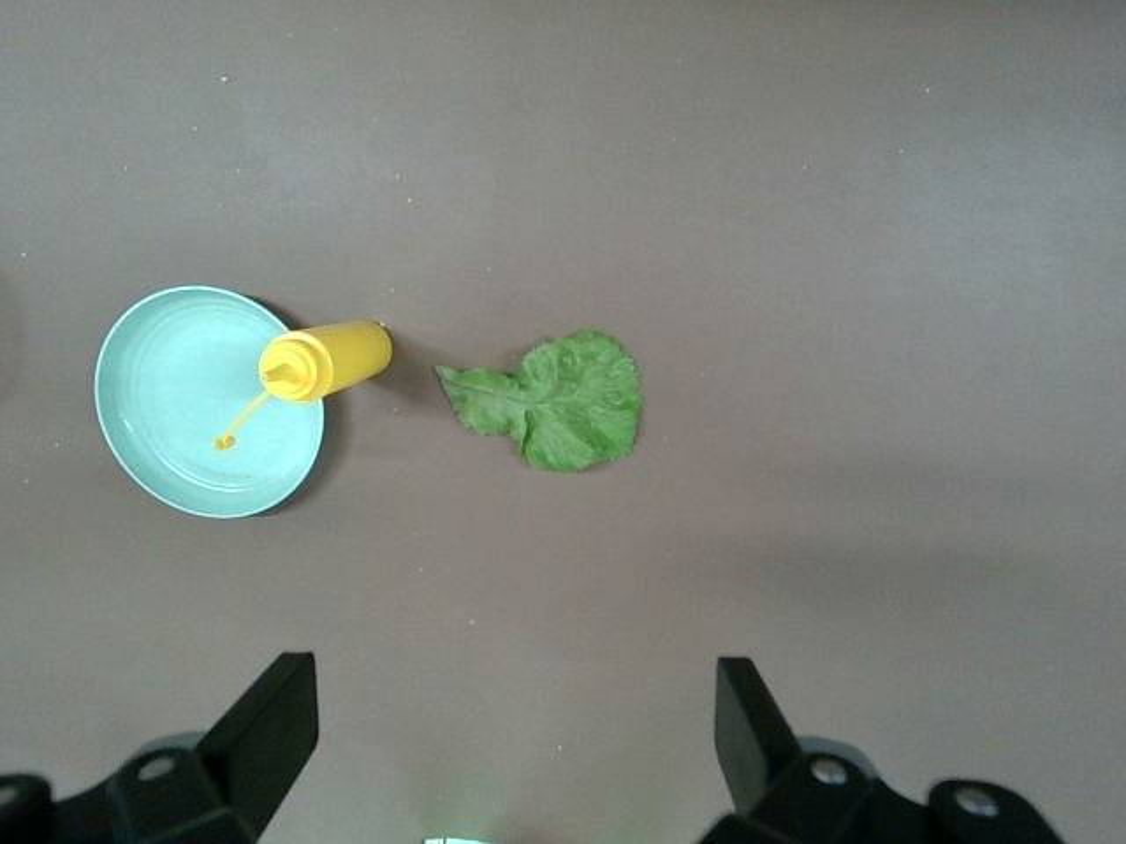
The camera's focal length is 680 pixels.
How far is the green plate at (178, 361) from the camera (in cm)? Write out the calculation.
True size ≈ 19.8 cm
Opposite edges: (154, 294), (256, 512)
Apparent size = √((256 - 154)² + (512 - 294)²) = 241 px
Distance = focal length × true size / apparent size = 680 × 19.8 / 241 = 55.9 cm
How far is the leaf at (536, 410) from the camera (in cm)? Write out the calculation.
True size ≈ 14.4 cm
Opposite edges: (470, 427), (638, 386)
Apparent size = √((638 - 470)² + (427 - 386)²) = 173 px
Distance = focal length × true size / apparent size = 680 × 14.4 / 173 = 56.6 cm
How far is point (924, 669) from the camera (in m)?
0.600
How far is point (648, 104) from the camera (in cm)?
51.7
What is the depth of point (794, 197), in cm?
52.4
